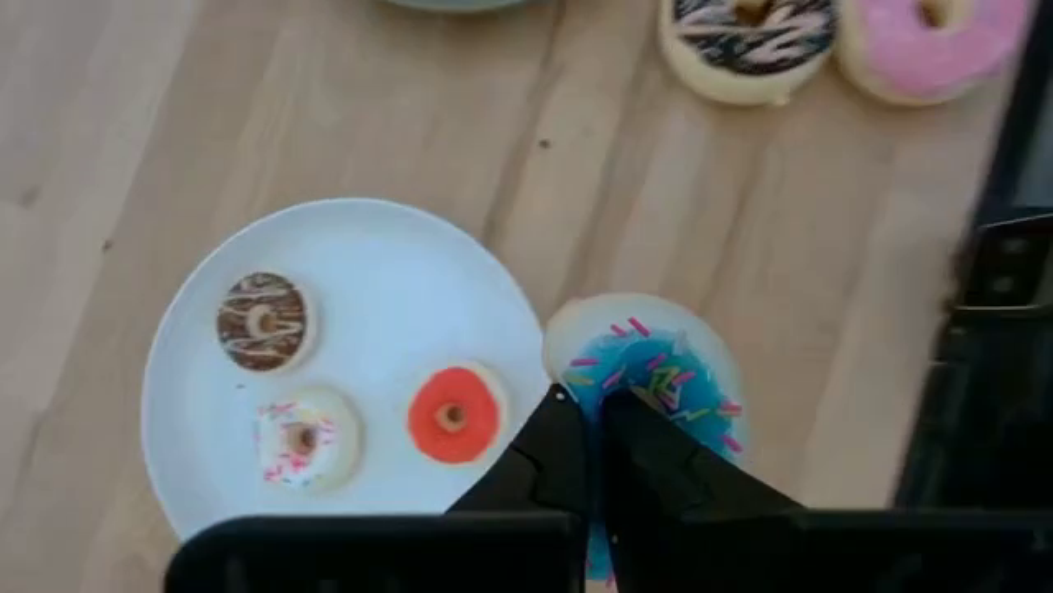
If the small brown donut @ x=265, y=323 should be pushed away from the pink donut @ x=915, y=58, do the fingers go on its right or left side in the camera image?
Answer: right
Tapping the pink donut @ x=915, y=58 on its left side as the camera sees it: will that move the pink donut @ x=915, y=58 away from the small brown donut @ x=265, y=323?
Answer: yes
Which has less clearance from the photo's top edge, the small brown donut @ x=265, y=323 or the pink donut @ x=915, y=58?
Answer: the pink donut
